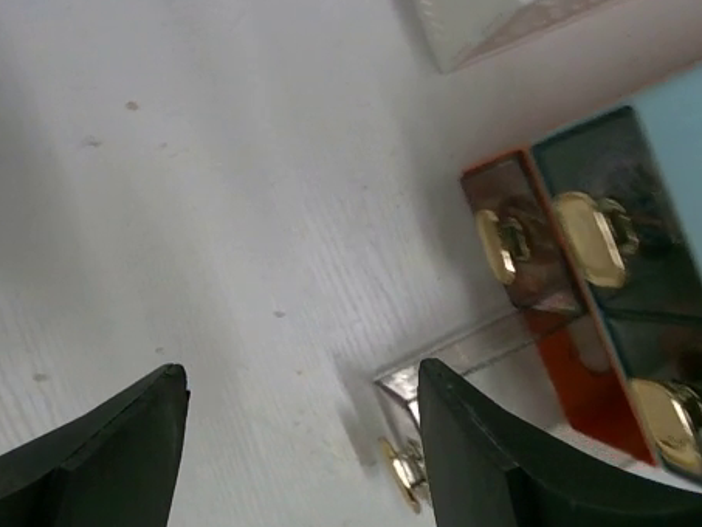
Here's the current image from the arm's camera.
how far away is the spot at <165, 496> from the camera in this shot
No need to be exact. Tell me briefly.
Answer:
It's 12 cm away.
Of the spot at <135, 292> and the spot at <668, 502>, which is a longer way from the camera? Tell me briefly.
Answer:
Probably the spot at <135, 292>.
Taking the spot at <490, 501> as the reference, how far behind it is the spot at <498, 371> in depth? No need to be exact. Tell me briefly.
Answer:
Something like 26 cm.
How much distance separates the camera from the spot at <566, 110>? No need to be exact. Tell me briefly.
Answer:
Approximately 36 cm.
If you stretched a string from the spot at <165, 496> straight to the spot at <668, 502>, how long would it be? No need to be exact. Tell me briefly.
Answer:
It's about 9 cm.
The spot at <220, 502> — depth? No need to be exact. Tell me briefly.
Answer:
It's 31 cm away.
